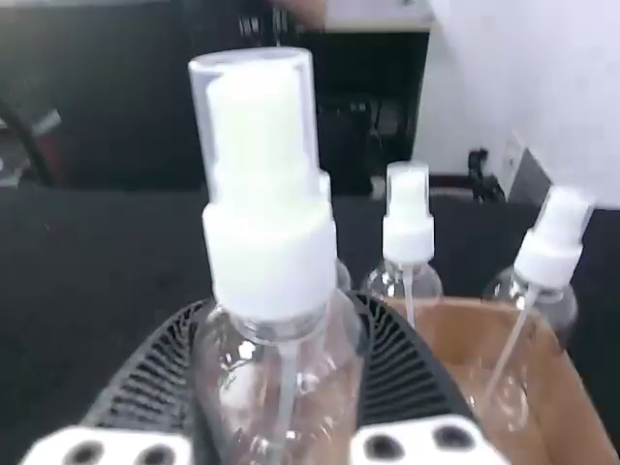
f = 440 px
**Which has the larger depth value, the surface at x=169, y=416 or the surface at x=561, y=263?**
The surface at x=561, y=263.

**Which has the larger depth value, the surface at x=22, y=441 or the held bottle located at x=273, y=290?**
The surface at x=22, y=441.

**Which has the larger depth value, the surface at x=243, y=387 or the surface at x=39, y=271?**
The surface at x=39, y=271.

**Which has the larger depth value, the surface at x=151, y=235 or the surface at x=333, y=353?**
The surface at x=151, y=235.

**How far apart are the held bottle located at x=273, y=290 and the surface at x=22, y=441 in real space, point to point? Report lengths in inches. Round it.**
About 10in.

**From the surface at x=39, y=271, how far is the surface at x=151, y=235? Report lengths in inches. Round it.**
About 4in.

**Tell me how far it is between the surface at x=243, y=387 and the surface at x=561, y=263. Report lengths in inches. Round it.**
About 7in.

